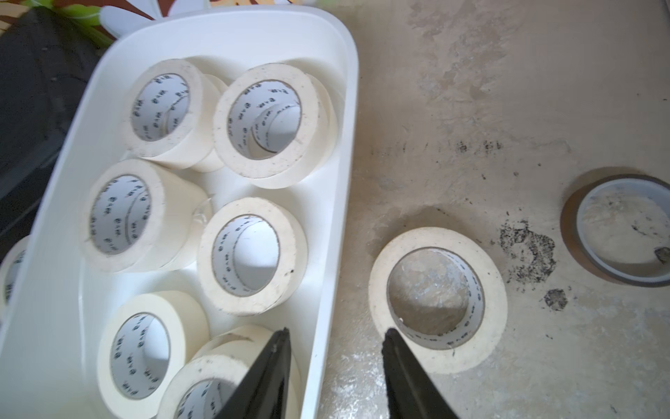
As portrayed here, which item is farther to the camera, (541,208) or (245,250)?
(245,250)

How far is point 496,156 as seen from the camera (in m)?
0.252

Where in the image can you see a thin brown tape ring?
(616, 228)

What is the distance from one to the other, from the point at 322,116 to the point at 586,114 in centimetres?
27.1

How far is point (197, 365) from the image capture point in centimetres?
19.9

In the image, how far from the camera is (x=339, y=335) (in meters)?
0.251

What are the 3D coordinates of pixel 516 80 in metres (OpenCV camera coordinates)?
(0.205, -0.134, 0.263)

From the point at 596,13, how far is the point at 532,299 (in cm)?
30.3

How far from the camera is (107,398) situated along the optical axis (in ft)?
0.828

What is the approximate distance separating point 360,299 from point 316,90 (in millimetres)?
204

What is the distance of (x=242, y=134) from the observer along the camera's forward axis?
0.868 ft

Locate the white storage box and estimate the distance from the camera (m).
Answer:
(337, 217), 0.180 m

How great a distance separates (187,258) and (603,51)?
518 millimetres

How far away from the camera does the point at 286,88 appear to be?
243mm

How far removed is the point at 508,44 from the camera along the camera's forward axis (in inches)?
10.75

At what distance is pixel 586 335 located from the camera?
20.7 centimetres

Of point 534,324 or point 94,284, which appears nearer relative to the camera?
point 534,324

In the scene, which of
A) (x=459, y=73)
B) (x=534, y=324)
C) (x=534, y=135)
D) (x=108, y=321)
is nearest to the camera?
(x=534, y=324)

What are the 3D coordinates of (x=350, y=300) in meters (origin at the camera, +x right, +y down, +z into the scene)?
(0.019, 0.093, 0.256)
